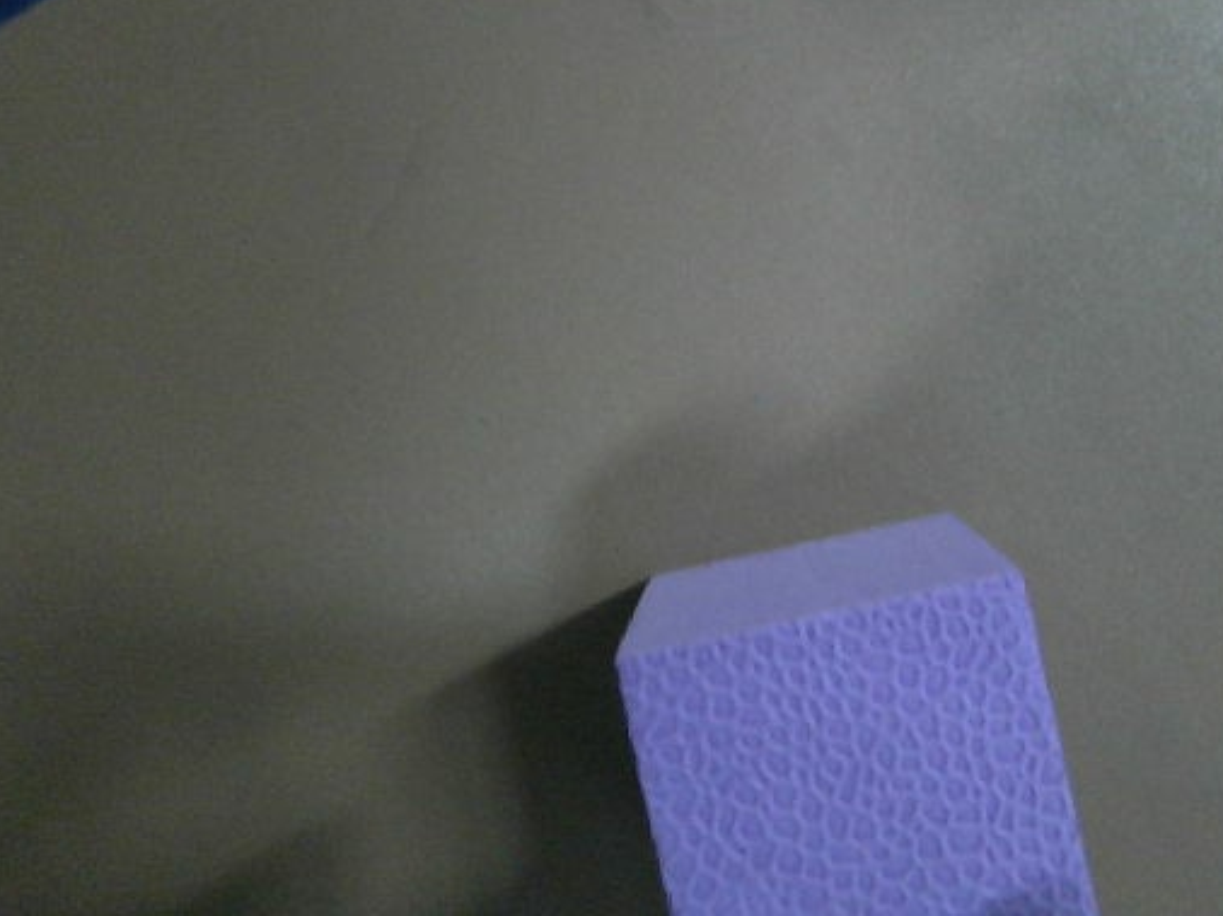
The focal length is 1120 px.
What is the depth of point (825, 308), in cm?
22.2
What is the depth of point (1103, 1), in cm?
22.3
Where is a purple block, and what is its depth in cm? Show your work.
Pixel: (837, 699)
Opposite edges: (646, 794), (1050, 707)
Apparent size = sqrt((1050 - 646)^2 + (794 - 707)^2) = 413 px
Real size: about 5.9 cm
Distance from the camera = focal length * real size / apparent size = 1120 * 5.9 / 413 = 16.0 cm
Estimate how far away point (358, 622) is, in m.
0.22
